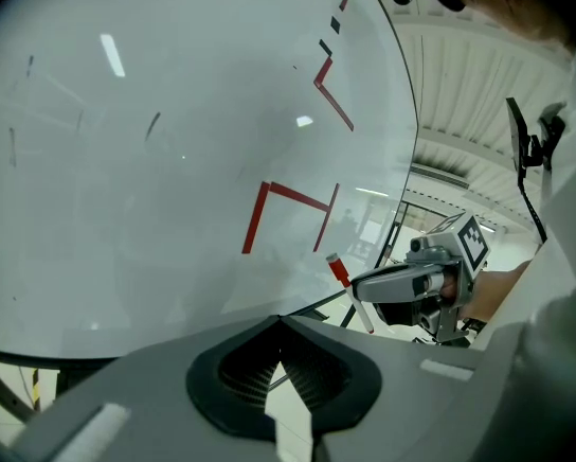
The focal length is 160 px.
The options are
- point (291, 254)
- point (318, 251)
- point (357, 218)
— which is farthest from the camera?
point (357, 218)

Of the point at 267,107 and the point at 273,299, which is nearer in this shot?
the point at 267,107

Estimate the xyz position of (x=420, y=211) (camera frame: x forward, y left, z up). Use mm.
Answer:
(4272, -4190, 666)

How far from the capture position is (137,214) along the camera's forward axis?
9.1 cm

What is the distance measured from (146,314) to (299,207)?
0.705 ft

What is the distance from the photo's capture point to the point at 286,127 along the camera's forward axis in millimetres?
157

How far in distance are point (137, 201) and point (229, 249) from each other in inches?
3.75

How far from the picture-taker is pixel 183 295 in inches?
5.37

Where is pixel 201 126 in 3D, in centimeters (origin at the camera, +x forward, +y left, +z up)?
(10.4, 6.6, 8.3)

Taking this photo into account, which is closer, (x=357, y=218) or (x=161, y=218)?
(x=161, y=218)

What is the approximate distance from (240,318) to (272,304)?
0.060 m

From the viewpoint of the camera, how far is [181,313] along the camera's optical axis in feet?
0.457

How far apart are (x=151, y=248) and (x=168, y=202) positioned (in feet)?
0.133

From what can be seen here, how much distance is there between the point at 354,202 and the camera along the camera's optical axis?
333 millimetres

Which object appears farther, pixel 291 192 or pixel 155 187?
pixel 291 192

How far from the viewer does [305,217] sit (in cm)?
23.2

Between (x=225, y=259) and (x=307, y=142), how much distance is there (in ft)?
0.552

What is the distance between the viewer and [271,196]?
0.577 feet

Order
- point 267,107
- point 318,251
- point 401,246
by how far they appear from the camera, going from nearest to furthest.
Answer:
point 267,107 < point 318,251 < point 401,246

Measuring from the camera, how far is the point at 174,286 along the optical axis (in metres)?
0.127

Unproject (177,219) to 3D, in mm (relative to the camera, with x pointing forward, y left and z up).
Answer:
(115, 91, 10)

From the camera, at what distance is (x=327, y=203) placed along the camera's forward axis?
0.853 ft

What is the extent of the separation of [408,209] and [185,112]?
236.08 inches
